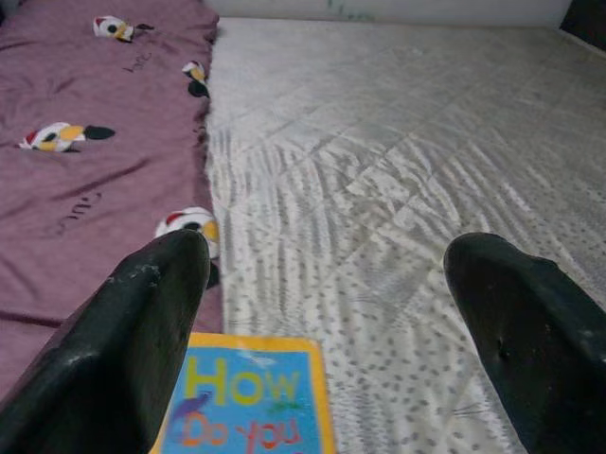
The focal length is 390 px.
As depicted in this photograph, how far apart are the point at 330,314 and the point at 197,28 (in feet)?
2.804

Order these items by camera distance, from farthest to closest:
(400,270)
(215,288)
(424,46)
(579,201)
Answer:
(424,46) > (579,201) > (400,270) > (215,288)

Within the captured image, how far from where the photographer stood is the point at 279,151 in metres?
0.670

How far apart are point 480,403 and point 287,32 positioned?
1.074 metres

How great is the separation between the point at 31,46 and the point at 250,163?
59.7 cm

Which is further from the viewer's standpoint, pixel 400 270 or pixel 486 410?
pixel 400 270

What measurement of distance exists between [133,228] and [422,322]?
1.212ft

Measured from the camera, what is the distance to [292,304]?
17.57 inches

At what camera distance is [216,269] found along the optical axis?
467 mm

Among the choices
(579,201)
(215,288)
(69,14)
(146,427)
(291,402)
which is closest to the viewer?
(146,427)

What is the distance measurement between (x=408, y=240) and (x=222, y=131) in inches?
15.50

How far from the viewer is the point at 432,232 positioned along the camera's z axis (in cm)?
54.8

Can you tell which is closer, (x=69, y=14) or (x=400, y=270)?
(x=400, y=270)

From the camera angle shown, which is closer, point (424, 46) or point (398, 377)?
point (398, 377)

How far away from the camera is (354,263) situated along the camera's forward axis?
496 millimetres

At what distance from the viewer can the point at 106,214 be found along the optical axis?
498 millimetres

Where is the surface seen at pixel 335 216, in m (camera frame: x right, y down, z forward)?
(0.045, -0.017, 0.559)

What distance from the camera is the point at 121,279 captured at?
7.0cm

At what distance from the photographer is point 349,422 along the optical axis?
35.7 cm

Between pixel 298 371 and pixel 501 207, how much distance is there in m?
0.421

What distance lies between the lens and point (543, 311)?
64 millimetres

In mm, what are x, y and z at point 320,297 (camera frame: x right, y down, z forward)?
(18, 82, 455)

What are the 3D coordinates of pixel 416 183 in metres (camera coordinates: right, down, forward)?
(0.183, -0.074, 0.632)
